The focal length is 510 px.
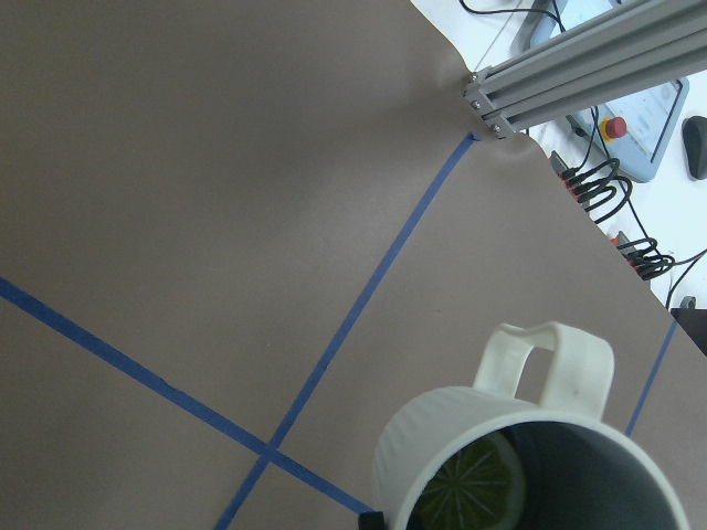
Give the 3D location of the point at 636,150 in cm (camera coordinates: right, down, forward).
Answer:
(42.1, -17.5, 76.5)

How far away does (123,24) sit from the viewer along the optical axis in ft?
1.19

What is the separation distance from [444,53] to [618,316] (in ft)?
1.22

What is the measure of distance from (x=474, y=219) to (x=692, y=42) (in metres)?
0.23

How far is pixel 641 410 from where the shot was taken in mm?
638

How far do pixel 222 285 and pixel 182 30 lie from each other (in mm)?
192

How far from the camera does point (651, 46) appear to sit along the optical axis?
36.2cm

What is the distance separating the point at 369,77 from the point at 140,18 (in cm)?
19.0

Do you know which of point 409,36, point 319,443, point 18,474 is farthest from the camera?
point 409,36

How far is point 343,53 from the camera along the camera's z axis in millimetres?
446

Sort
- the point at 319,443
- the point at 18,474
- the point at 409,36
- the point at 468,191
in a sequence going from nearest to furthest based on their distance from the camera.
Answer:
the point at 18,474
the point at 319,443
the point at 409,36
the point at 468,191

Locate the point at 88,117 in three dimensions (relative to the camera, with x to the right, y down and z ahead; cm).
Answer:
(-18.1, -10.3, 35.0)

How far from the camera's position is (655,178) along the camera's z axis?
837mm

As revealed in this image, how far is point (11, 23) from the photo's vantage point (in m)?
0.33

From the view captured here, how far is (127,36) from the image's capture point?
0.36 m

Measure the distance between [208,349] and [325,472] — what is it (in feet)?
0.48

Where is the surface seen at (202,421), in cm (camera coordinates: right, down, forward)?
(-11.2, 11.4, 38.1)

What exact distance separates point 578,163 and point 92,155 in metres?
0.64

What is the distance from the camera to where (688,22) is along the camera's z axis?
1.098 ft

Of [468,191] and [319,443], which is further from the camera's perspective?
[468,191]

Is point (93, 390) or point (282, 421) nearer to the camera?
point (93, 390)

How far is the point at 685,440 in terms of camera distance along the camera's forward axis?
26.85 inches

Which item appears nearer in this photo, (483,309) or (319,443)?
(319,443)
